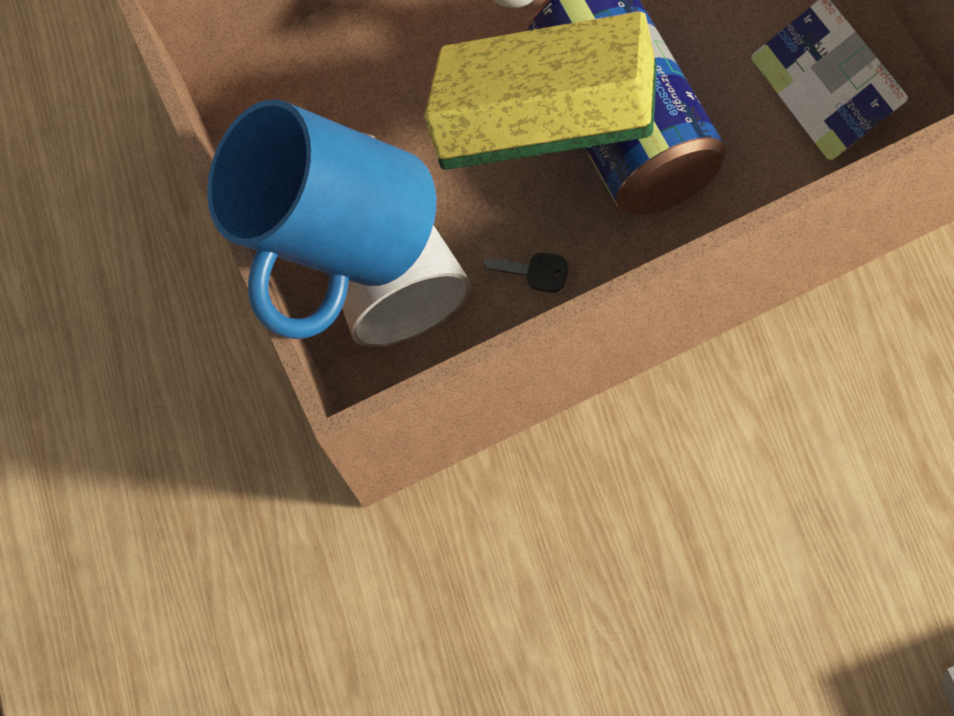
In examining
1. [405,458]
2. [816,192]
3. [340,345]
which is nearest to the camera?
[816,192]

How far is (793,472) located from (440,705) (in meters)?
0.221

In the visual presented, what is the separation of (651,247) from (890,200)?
142mm

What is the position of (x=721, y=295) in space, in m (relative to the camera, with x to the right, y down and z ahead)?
(0.126, -0.032, 0.960)

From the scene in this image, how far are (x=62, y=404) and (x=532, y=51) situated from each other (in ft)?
1.081

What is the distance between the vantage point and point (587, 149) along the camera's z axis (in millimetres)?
1017

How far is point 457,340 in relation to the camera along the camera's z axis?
1.027 meters

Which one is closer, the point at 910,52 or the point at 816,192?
the point at 816,192

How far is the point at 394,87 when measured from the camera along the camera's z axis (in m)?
1.087

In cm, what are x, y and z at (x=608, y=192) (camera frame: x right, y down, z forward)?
(7.4, -9.2, 104.6)

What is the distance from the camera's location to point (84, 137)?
1.106 metres

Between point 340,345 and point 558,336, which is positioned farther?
point 340,345

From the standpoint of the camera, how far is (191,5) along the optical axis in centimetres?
105.2

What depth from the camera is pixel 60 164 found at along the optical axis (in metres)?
1.102

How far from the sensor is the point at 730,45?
106.8 centimetres

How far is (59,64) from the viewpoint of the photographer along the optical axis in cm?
112.5

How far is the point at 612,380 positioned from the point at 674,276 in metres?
0.108
